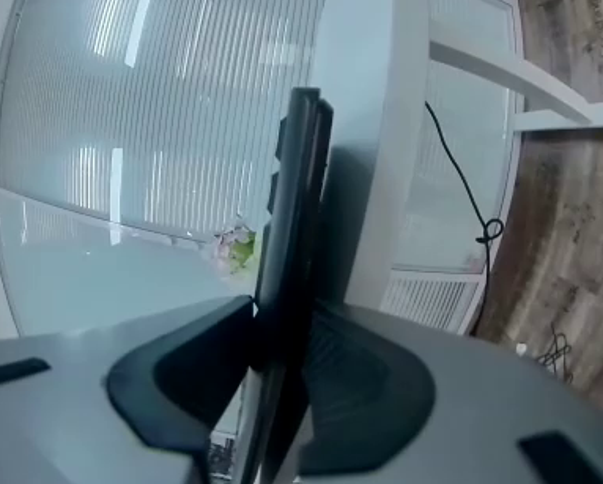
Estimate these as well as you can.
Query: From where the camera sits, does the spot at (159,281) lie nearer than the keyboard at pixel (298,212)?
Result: no
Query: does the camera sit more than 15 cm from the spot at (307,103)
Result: no
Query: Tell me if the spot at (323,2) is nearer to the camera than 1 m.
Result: yes
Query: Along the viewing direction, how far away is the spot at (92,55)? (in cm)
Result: 44.2 cm
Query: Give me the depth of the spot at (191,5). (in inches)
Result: 16.8 in
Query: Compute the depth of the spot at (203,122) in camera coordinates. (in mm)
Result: 572 mm
